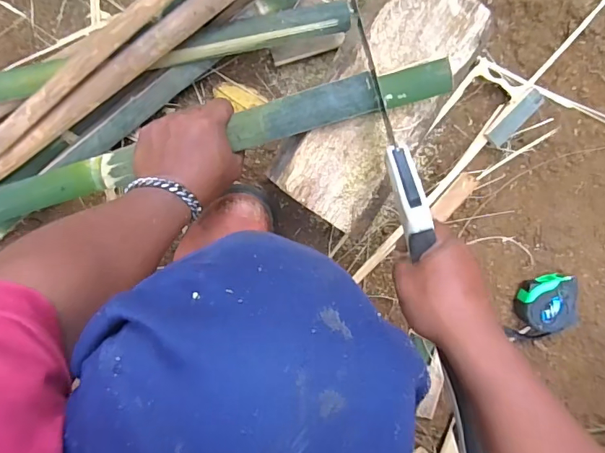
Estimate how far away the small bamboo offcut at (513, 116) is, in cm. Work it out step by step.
Edge pixels: (490, 144), (540, 93)
Physical size ~ 9.0 cm
Size in pixels = sqrt((540 - 490)**2 + (144 - 93)**2) = 71 px
Focal length ~ 450 px
Distance from the camera = focal length * physical size / size in pixels = 450 * 9.0 / 71 = 57.0 cm
